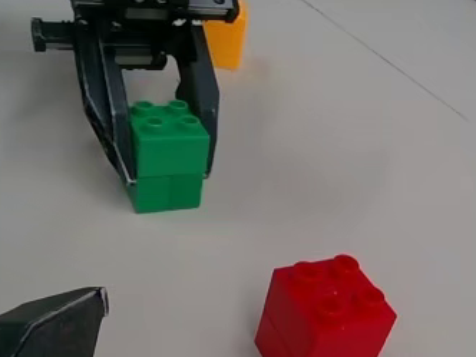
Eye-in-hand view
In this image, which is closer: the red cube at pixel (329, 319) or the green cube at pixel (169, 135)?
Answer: The red cube.
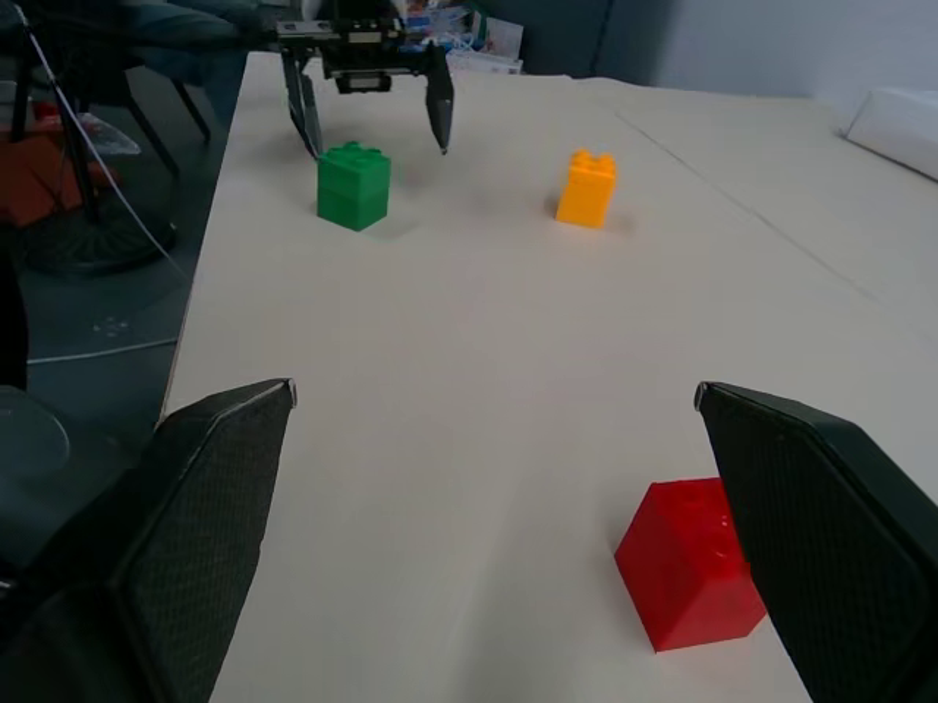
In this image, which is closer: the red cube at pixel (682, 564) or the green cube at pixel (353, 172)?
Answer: The red cube.
